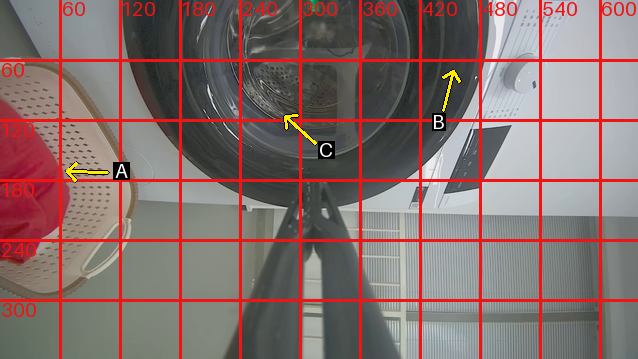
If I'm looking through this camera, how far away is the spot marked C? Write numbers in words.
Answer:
Nineteen inches
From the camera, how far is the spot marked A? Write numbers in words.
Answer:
Seventeen inches
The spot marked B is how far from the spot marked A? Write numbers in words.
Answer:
Twenty-seven inches
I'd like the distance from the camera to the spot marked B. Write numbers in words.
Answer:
Thirteen inches
